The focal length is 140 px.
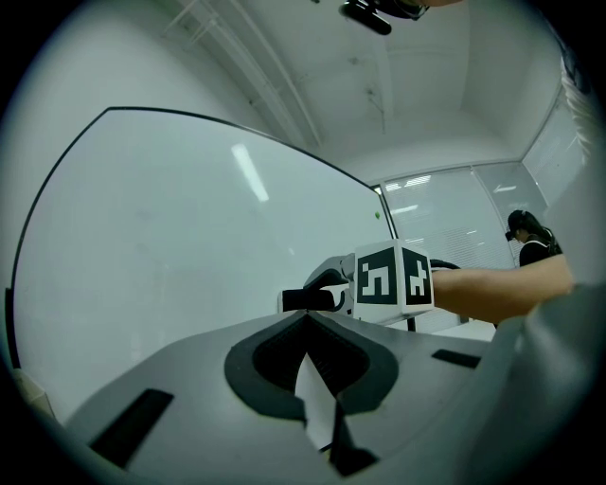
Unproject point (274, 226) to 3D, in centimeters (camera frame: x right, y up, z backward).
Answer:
(-6.3, 2.9, -29.3)

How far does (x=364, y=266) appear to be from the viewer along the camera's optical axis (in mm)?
143

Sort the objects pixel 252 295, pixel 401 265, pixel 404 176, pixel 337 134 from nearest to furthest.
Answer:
pixel 401 265 < pixel 252 295 < pixel 404 176 < pixel 337 134

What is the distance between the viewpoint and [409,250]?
114 mm

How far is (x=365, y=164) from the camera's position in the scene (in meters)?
1.636

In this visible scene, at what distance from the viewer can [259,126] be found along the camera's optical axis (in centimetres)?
151.0

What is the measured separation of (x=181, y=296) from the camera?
16.6cm

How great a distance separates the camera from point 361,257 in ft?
0.497

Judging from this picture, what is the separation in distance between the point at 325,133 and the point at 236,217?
2.420m

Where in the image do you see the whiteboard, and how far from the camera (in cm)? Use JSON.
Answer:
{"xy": [171, 247], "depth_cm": 17.9}

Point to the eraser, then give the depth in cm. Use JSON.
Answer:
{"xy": [311, 300], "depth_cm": 24.4}

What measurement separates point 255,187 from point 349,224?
0.297 m

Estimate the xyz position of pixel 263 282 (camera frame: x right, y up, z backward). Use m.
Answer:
(-0.073, -0.075, -0.244)

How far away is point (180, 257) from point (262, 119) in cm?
222.8

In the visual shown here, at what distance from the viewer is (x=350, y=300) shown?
183mm

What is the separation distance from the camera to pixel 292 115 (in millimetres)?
1567

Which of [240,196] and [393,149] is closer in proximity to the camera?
[240,196]

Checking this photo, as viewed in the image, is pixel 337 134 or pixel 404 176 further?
pixel 337 134

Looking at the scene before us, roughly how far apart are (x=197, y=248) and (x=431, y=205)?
1.885 metres
